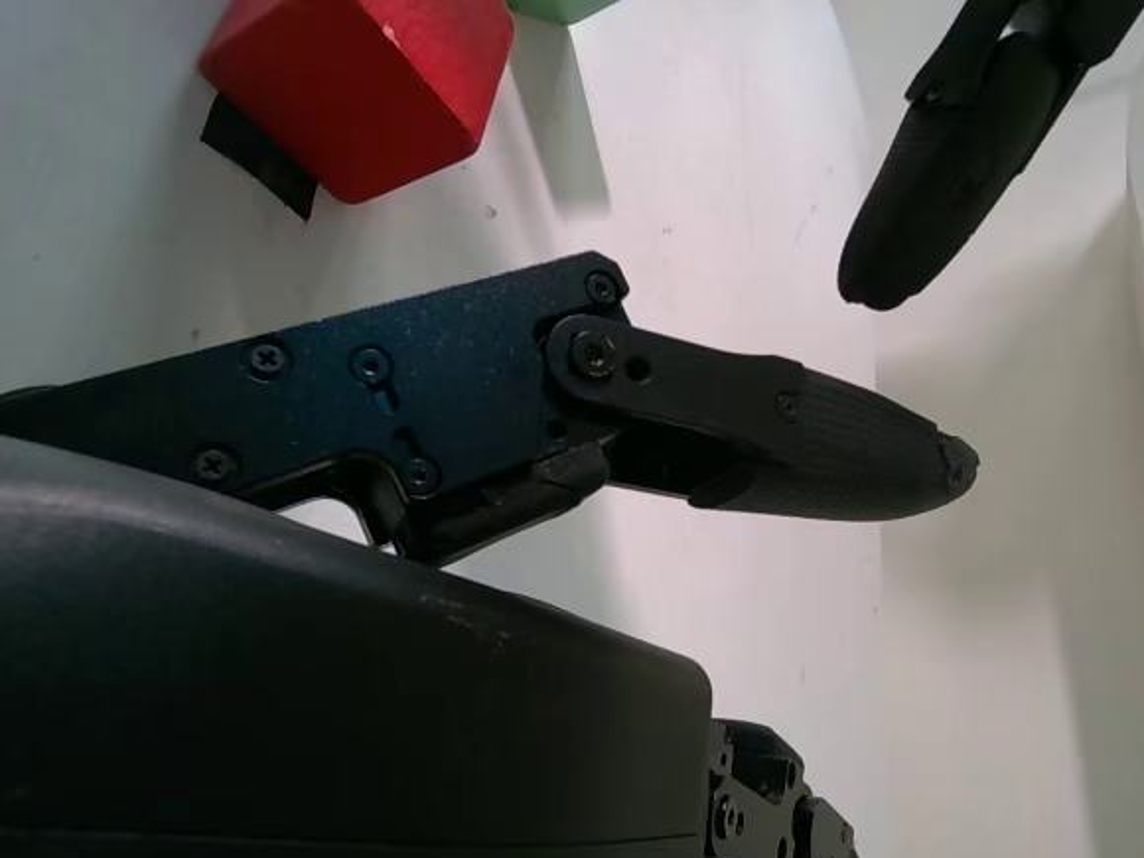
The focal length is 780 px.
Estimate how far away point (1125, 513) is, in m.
0.521
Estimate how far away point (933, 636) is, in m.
0.550
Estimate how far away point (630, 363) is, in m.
0.091
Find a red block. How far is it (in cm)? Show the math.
Position in the image: (363, 89)
Edge pixels: (212, 109), (492, 109)
Size in pixels = 492 - 212 = 280 px
Physical size ~ 6.1 cm
Depth = focal length * physical size / size in pixels = 780 * 6.1 / 280 = 17.0 cm
